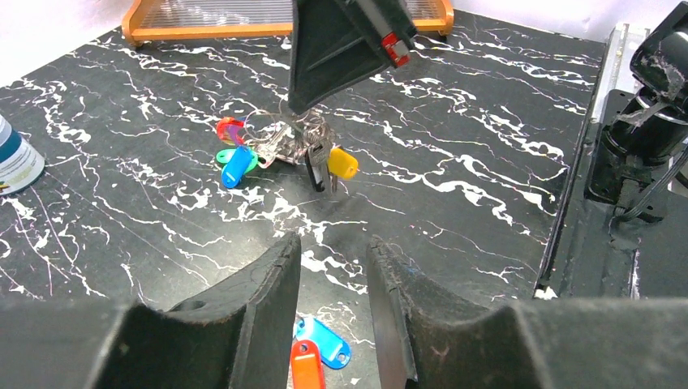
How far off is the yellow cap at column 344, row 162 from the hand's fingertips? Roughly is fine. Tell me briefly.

The fingertips are 7 inches from the yellow cap at column 344, row 162.

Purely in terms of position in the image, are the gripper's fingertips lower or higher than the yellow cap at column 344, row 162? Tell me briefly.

The gripper's fingertips are lower in the image.

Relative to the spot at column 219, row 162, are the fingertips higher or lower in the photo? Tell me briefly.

In the photo, the fingertips appear lower than the spot at column 219, row 162.

